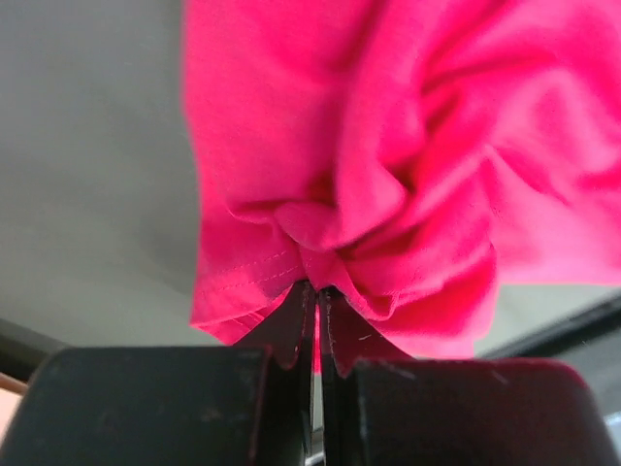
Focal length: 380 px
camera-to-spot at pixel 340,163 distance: 12.9 centimetres
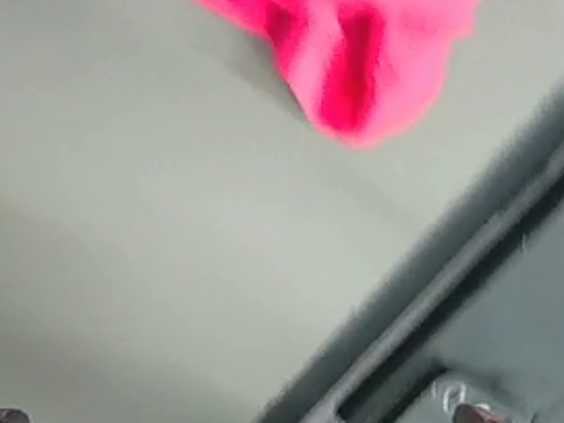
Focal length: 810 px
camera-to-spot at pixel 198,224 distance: 26.6 centimetres
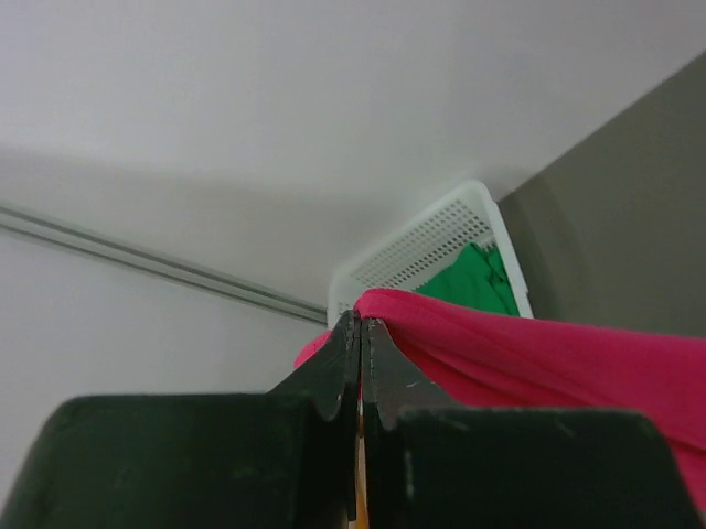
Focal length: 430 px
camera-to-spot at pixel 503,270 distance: 59.5 centimetres
